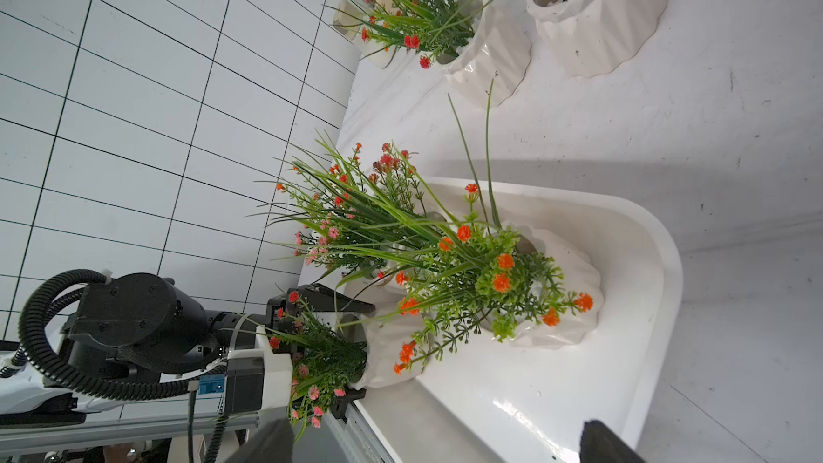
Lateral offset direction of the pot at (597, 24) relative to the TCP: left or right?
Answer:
right
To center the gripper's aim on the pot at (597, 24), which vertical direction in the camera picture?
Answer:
up
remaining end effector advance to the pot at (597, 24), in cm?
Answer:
about 23.6 cm
